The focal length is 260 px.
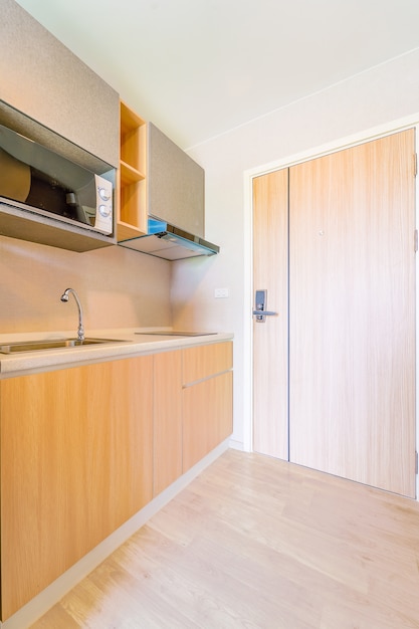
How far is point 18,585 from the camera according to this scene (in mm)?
784

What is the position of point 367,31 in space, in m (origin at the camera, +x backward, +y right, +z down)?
(-1.36, 0.83, -1.49)

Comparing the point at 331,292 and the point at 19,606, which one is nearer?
the point at 19,606

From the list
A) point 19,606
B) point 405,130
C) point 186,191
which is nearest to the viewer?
point 19,606

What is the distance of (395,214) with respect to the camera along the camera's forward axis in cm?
149

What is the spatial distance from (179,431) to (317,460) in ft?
3.23

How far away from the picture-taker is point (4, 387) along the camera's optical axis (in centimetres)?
75

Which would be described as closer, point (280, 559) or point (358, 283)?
point (280, 559)

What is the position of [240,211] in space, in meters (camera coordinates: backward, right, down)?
(-2.00, 0.24, -0.80)

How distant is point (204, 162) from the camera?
220cm

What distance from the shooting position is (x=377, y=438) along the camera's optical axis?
1528mm

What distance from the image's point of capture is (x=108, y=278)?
6.06ft

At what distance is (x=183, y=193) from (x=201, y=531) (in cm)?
207

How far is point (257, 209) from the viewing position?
6.39 feet

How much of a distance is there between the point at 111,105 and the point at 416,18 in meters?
1.62

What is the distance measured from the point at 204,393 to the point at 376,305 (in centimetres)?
117

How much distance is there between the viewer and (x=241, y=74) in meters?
1.60

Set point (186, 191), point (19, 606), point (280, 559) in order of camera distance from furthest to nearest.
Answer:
point (186, 191) > point (280, 559) > point (19, 606)

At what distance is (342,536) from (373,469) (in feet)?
1.68

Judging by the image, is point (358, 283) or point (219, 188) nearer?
point (358, 283)

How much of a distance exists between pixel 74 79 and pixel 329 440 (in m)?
2.45

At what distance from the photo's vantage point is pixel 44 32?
112 cm

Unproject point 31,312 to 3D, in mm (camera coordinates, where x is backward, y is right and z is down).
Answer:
(-1416, -980, -8)
